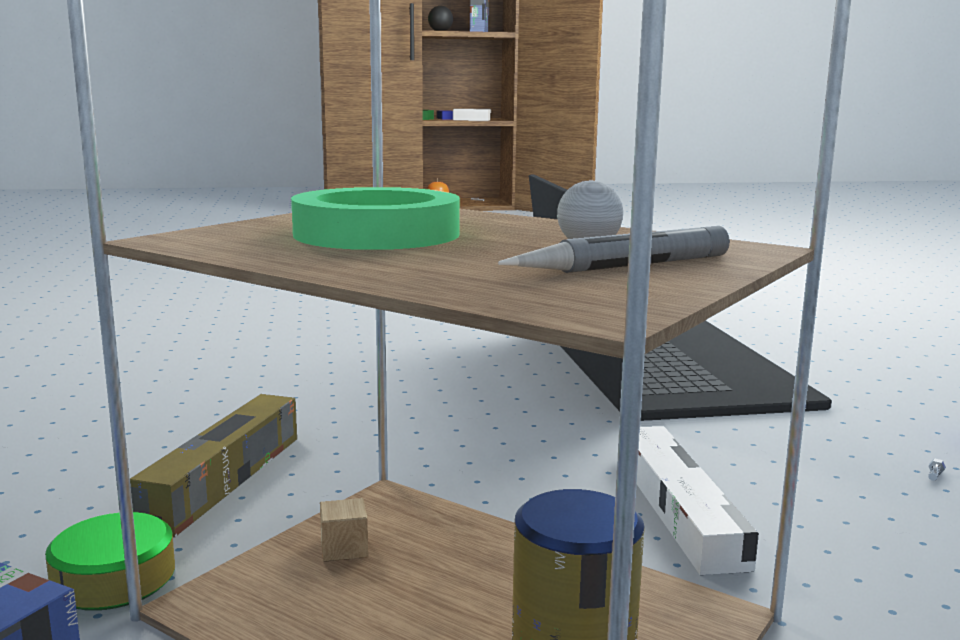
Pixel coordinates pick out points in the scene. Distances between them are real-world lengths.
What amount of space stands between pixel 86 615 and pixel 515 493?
35.7 centimetres

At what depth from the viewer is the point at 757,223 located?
7.600 ft

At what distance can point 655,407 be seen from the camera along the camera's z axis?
980 millimetres

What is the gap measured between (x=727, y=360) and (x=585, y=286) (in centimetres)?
75.3

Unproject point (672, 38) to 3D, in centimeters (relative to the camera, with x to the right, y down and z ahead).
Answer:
(65.3, -95.4, 305.0)

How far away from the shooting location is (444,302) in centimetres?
41.0

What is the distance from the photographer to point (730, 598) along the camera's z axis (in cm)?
63.1

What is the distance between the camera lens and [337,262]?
1.622 ft

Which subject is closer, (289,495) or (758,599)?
(758,599)

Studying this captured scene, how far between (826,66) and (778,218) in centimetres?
107.6

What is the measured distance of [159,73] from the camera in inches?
110.00

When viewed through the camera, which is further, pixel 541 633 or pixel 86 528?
pixel 86 528

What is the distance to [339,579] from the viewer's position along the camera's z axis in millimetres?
649

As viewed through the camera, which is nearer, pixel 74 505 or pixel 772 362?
pixel 74 505

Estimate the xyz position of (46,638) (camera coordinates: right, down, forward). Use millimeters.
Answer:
(-236, 173, 490)

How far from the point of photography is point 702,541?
0.665 meters

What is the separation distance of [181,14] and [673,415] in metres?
2.353
